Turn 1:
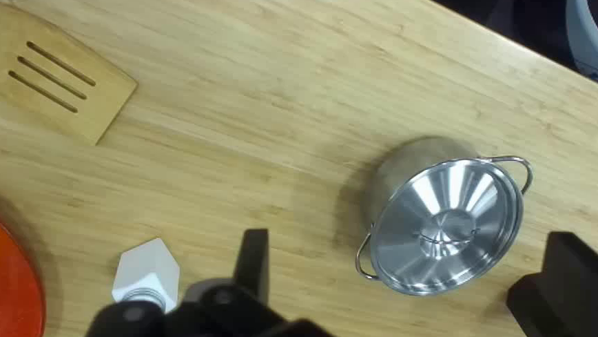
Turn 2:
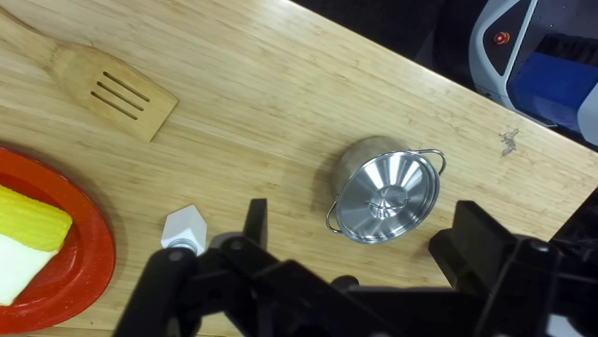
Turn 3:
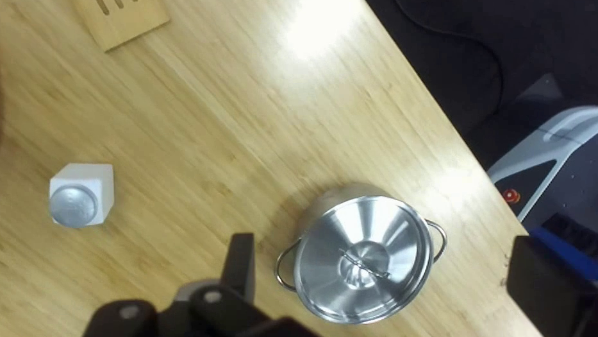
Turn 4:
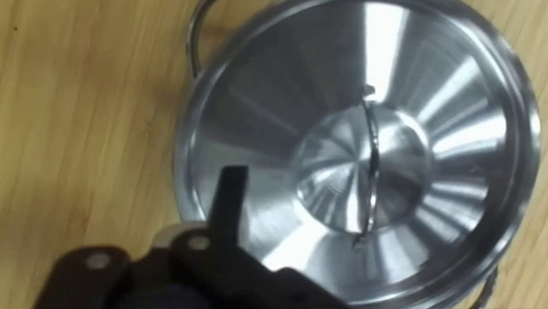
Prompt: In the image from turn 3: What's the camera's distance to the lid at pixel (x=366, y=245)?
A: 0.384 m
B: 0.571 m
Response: A

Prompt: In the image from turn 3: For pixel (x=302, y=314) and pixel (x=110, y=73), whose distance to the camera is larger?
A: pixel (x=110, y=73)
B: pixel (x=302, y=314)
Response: B

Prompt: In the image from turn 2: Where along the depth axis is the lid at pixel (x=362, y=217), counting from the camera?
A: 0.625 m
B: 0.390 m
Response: B

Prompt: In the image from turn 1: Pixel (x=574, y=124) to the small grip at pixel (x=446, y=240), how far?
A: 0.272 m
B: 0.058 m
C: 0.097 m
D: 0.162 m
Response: D

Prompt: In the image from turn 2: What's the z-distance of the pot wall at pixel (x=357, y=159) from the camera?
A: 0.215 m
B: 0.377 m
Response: B

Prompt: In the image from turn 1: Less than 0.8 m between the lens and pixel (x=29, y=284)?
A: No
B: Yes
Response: B

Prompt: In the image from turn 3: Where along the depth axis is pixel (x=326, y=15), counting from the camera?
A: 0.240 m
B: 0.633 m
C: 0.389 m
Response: C

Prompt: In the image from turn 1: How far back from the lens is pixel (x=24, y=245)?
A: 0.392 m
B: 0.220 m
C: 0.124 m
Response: A

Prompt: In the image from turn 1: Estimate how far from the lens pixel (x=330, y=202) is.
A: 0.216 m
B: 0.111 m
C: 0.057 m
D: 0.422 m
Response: D

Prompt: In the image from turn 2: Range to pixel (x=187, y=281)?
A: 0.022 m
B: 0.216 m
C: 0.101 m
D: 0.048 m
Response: C

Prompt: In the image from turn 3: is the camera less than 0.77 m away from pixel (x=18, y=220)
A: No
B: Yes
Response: B

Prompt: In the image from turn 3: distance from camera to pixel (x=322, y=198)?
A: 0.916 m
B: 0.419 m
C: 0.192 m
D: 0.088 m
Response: B

